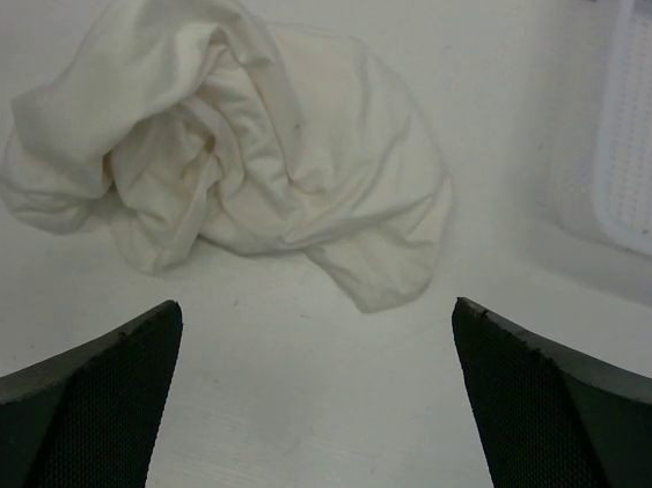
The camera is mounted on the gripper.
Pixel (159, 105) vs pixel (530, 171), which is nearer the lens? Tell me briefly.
Going with pixel (159, 105).

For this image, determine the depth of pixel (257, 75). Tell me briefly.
About 0.342m.

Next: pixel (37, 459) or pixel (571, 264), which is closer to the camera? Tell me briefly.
Pixel (37, 459) is closer to the camera.

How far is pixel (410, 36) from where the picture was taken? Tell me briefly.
The camera is 0.469m from pixel (410, 36).

